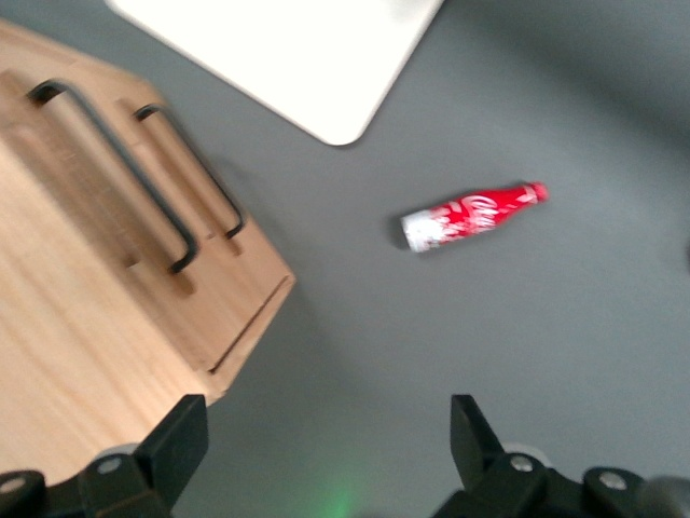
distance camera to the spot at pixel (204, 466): 0.701 m
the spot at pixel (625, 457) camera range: 0.659 m
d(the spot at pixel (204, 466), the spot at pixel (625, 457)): 0.692 m
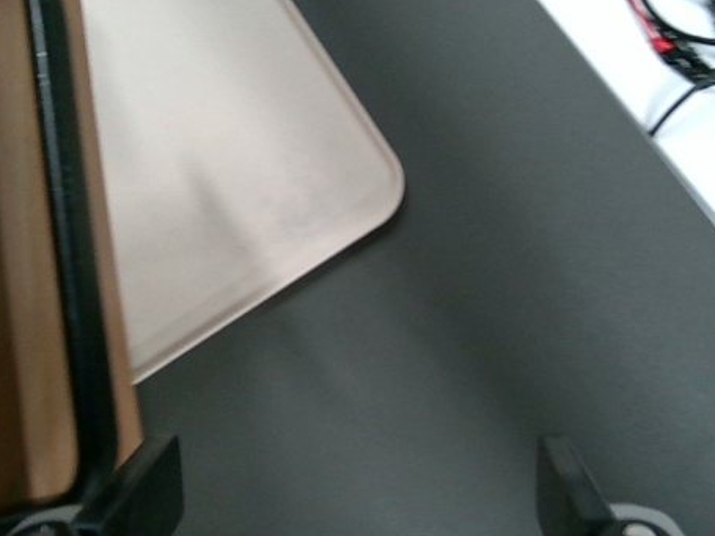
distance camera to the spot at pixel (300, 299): 0.433 m
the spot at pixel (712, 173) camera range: 0.422 m
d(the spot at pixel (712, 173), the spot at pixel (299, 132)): 0.302 m
